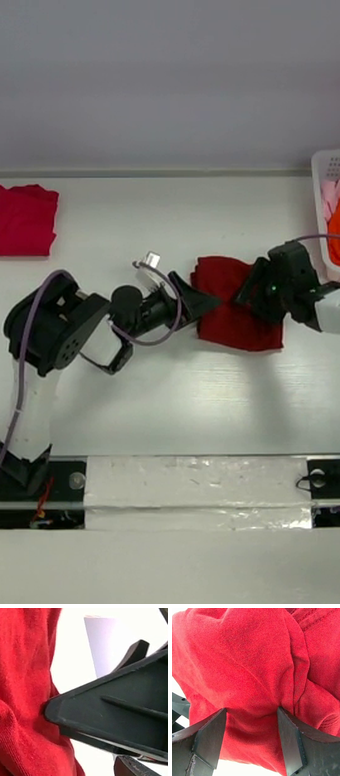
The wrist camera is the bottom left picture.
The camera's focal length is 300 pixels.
- Give me the range from the camera to the surface at (159, 642). Roughly is fine.
- 26 inches
- Where along the depth axis is the surface at (165, 717), counting from the camera? Roughly is fine.
- 7 inches
- How far away from the viewer does the surface at (105, 690) sit? Roughly is fine.
- 7 inches
- camera to the surface at (117, 634) distance pls
Roughly is fine.
- 26 inches
